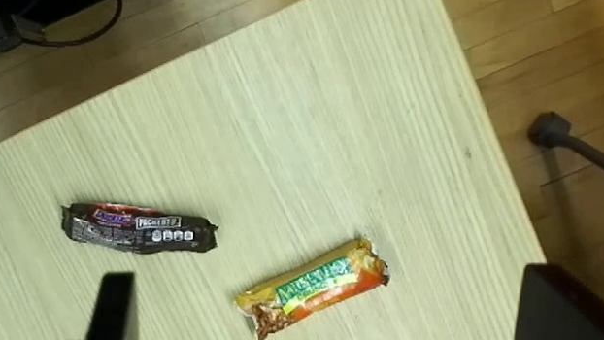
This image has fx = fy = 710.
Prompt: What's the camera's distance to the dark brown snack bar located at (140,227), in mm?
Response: 563 mm, roughly.

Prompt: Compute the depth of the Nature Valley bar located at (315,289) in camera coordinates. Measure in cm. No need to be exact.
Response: Somewhere near 60 cm.

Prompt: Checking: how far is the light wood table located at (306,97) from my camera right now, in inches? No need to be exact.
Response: The depth is 24 in.

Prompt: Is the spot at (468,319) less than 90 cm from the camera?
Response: Yes

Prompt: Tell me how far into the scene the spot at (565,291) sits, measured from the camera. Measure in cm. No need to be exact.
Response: That's 15 cm.

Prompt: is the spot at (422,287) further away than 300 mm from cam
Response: Yes

